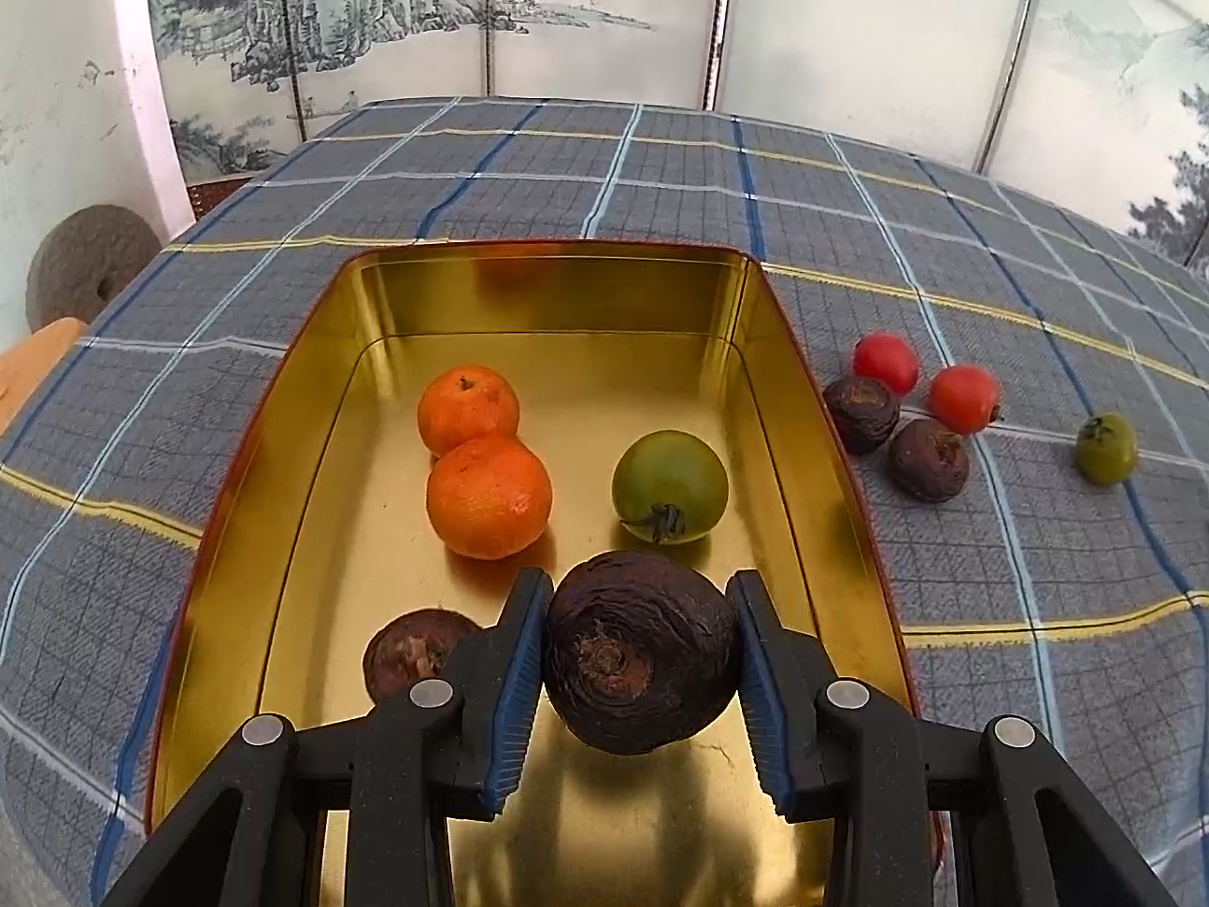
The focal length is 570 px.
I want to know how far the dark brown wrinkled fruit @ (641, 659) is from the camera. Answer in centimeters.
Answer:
9.7 cm
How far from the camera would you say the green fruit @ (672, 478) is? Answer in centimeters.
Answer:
17.0 cm
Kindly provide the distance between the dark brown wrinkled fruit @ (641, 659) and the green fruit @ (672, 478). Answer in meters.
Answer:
0.078 m
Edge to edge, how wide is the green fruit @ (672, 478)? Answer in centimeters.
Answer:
3.6 cm
